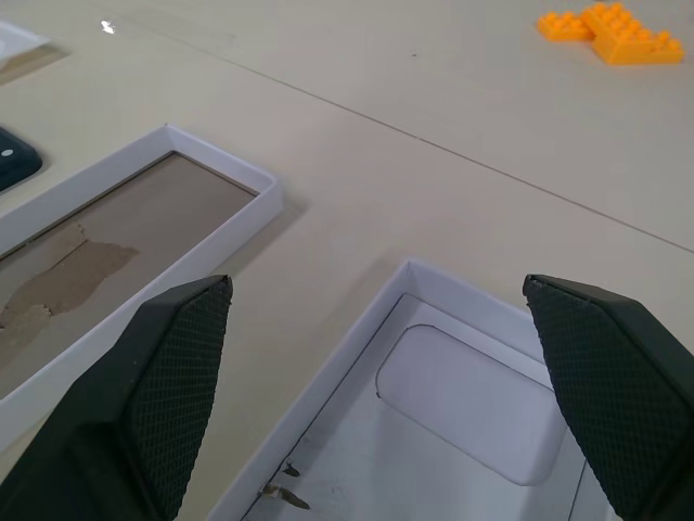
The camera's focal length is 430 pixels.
Input: From the camera, how far is the lid at (455, 403)? (in m)
Output: about 0.151 m
Input: Check whether the distance from the camera to the box at (131, 250) is below 0.1 m.
Output: no
Input: Do you think point (293, 352) or point (554, 216) is closer to the camera?
Output: point (293, 352)
Input: dist point (361, 279) to the box at (131, 250)? (in m)
Output: about 0.107 m
Input: How far away from the viewer does point (20, 140) sit? (in m)
Output: about 0.246 m
Input: Tell me the distance from the camera to point (361, 279). (in m)
Output: about 0.187 m
Input: Do you think point (77, 321) or point (478, 195) is closer to the camera?
Output: point (77, 321)
Input: Give me the range from the camera to point (358, 197). (in m)
Output: about 0.218 m
